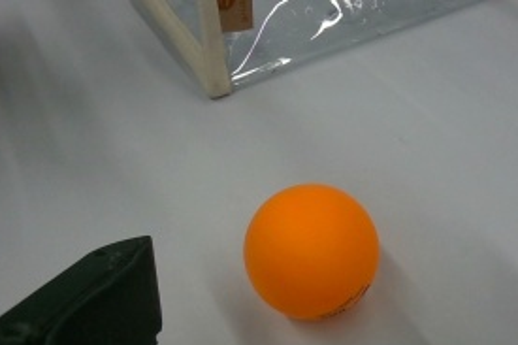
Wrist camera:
Estimate depth: the orange ball at (311, 247). I need it in millimeters. Number only.
Answer:
107
Estimate depth: the small brown label at (240, 23). I need it in millimeters. Number only.
Answer:
186
Is the orange ball at (311, 247)'s width bigger than 87 millimeters?
Answer:
No
